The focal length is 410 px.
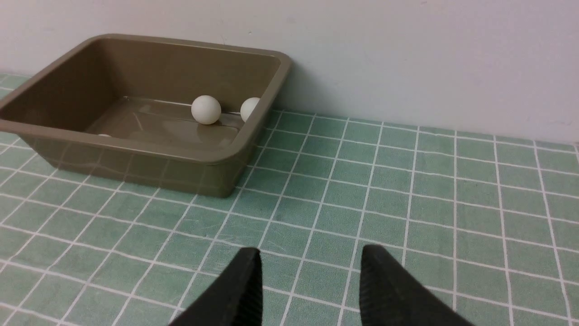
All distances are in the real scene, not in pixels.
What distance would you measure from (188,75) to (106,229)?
248 millimetres

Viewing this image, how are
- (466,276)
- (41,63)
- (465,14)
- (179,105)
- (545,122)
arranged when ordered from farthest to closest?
(41,63) → (179,105) → (545,122) → (465,14) → (466,276)

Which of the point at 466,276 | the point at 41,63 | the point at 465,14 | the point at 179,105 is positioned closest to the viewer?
the point at 466,276

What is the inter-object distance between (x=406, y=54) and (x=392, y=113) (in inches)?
3.70

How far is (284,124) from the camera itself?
0.587 metres

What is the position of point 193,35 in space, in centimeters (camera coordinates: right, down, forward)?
(-14.7, -18.8, 57.7)

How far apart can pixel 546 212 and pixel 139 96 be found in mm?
571

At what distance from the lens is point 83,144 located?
1.386ft

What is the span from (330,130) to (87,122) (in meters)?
0.343

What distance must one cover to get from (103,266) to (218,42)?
328 millimetres

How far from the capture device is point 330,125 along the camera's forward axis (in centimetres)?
58.4

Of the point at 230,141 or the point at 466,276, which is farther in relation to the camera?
the point at 230,141

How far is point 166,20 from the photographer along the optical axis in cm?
57.0

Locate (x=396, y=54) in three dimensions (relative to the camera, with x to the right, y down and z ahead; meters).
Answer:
(0.123, -0.145, 0.513)

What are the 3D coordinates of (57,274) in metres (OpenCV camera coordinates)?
(-0.240, 0.104, 0.412)

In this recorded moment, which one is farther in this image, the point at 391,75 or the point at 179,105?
the point at 179,105

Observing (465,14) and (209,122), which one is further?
(209,122)

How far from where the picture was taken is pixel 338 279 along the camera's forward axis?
1.303 ft

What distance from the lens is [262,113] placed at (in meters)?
0.450

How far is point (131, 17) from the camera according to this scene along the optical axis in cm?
58.1

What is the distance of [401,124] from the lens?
1.912 feet

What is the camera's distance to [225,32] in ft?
1.833

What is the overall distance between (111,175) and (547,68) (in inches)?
20.97
